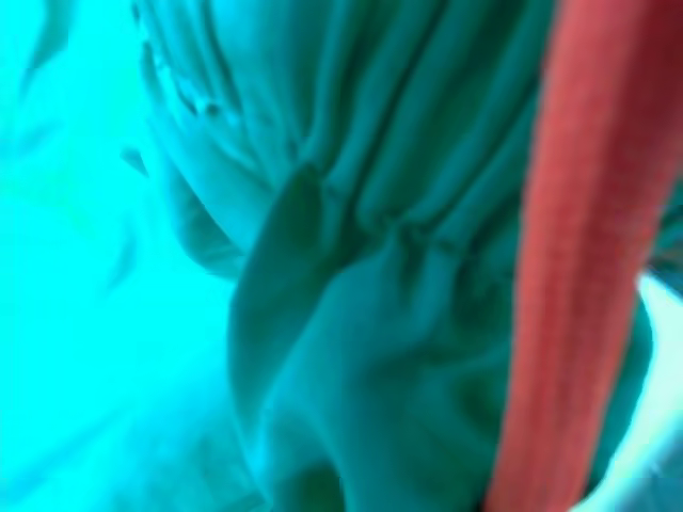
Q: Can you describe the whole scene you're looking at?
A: I see a close, blurry view of teal fabric gathered into folds, with a red woven strap running down the right side. The area to the left is bright cyan, and there is a pale patch at the lower right.
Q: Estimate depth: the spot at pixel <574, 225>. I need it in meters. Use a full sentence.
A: In camera coordinates, the spot at pixel <574, 225> has a depth of 0.118 m.
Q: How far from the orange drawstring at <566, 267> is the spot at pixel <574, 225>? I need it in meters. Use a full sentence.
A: The distance of the spot at pixel <574, 225> from the orange drawstring at <566, 267> is about 0.012 m.
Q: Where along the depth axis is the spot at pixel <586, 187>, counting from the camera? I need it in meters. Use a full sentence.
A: From where the picture was taken, the spot at pixel <586, 187> is about 0.114 m away.
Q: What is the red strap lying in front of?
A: The red strap is in front of the gathered teal fabric.
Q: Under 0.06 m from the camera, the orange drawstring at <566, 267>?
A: no
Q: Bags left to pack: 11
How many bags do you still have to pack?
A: 11 bags
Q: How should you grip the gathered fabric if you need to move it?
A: Gently pinch a fold and lift slowly.
